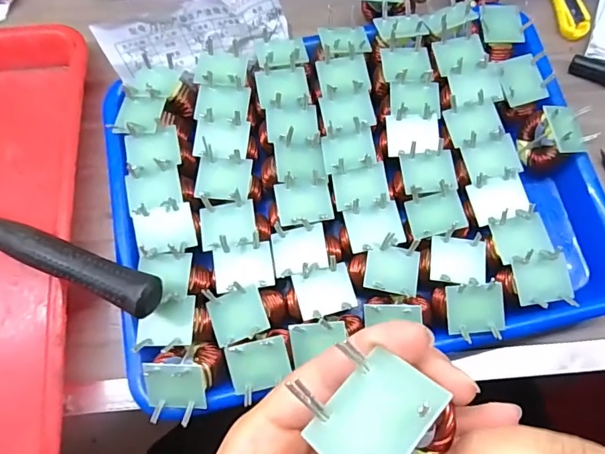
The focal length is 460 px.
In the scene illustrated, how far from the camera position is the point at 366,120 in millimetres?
316

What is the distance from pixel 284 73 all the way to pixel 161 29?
0.295 feet

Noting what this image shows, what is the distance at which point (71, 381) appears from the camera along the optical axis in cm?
32.4

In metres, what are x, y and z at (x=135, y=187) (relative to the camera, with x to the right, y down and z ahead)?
(-0.108, -0.026, 0.317)

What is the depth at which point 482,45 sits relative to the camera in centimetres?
32.4

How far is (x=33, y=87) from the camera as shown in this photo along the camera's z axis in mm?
388

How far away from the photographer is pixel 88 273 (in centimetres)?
27.6

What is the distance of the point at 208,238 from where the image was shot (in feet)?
0.993

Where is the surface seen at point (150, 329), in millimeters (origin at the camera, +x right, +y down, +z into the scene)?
(-91, 63, 291)

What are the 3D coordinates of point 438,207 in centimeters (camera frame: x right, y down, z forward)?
(9.1, -1.3, 29.5)

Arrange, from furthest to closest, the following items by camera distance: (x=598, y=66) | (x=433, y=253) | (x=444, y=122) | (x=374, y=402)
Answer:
(x=598, y=66)
(x=444, y=122)
(x=433, y=253)
(x=374, y=402)

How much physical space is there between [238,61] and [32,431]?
271mm

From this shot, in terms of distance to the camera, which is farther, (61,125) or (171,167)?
(61,125)

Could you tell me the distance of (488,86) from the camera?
313mm

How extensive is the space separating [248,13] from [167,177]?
0.128 metres

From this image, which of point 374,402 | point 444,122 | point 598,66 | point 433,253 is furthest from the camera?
point 598,66

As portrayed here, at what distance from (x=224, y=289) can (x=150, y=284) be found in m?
0.044

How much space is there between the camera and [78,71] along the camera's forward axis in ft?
1.193

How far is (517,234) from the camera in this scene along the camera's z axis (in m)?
0.282

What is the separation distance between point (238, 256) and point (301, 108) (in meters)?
0.112

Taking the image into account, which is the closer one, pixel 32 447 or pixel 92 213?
pixel 32 447

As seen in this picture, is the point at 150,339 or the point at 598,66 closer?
the point at 150,339
